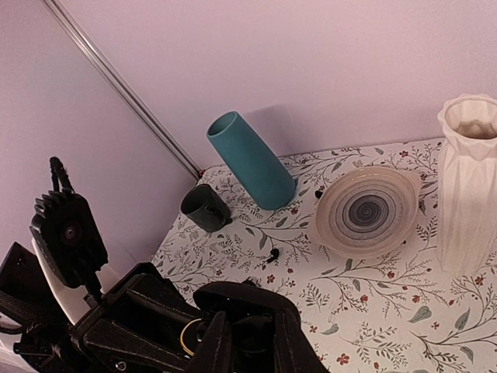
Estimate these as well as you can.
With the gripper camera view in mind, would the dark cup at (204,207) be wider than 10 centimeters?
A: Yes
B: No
B
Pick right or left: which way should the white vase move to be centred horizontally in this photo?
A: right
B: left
B
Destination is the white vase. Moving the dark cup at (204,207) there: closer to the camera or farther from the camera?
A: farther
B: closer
B
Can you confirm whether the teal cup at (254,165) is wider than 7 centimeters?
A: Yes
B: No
A
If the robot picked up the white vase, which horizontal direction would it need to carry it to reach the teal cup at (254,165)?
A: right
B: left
B
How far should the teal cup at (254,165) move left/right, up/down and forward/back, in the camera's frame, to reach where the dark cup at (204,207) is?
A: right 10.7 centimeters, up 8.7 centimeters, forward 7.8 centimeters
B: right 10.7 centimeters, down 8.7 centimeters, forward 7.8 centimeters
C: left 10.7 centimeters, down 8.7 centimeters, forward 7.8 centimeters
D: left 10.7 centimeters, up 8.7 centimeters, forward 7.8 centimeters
C
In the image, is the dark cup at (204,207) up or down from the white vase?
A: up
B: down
B
